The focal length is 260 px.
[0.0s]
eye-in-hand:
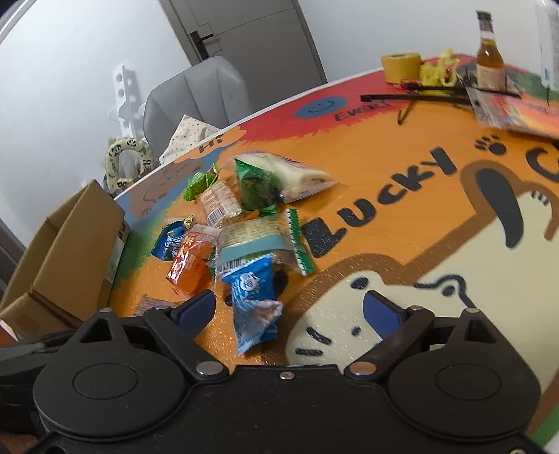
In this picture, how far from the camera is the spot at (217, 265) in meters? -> around 0.194 metres
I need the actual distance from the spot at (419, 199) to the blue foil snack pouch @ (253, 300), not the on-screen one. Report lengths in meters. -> around 0.153 metres
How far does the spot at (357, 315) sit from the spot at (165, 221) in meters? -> around 0.276 metres
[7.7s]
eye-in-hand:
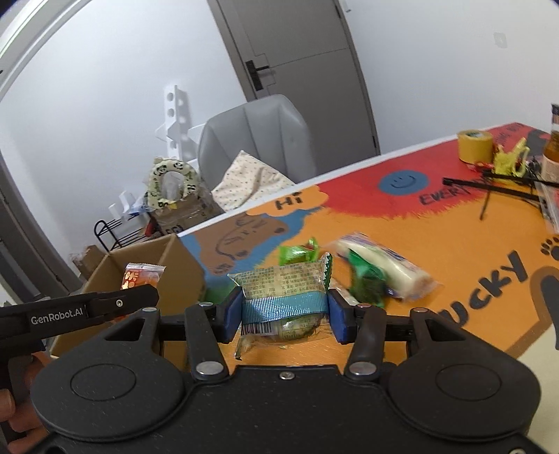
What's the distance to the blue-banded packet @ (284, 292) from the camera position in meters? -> around 0.130 metres
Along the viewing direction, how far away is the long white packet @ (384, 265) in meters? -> around 0.249 metres
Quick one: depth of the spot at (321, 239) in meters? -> around 0.377 metres
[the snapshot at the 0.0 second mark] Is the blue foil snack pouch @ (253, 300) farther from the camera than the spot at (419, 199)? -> no
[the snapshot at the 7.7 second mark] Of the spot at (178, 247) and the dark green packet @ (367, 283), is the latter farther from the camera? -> no
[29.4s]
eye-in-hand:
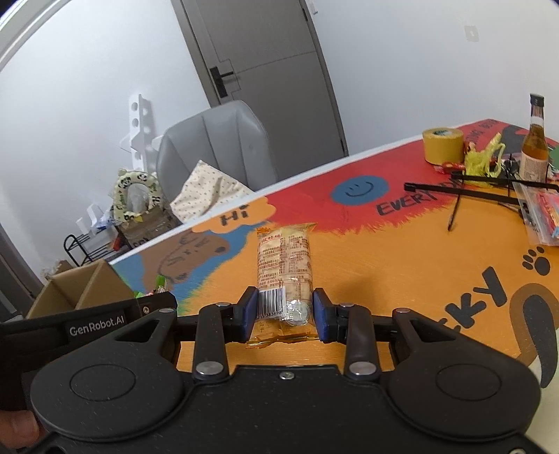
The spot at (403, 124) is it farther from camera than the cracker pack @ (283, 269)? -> yes
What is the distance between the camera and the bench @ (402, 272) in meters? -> around 0.247 metres
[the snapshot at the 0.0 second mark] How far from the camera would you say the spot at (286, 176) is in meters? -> around 0.230 metres
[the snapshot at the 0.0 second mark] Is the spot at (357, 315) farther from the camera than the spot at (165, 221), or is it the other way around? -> the spot at (165, 221)
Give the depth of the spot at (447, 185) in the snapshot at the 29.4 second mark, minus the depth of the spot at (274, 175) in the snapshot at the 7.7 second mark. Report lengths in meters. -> -0.669 metres
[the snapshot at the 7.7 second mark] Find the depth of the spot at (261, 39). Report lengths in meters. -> around 1.428 metres
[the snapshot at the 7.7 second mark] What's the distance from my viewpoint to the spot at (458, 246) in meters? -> around 0.272 metres
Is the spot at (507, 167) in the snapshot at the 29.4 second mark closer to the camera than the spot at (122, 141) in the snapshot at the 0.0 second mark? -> yes
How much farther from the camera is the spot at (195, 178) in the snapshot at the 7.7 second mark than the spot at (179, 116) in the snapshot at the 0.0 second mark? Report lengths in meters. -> 0.650 metres
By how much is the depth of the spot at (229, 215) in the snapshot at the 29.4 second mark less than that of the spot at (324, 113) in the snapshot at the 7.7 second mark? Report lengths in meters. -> 1.309 metres
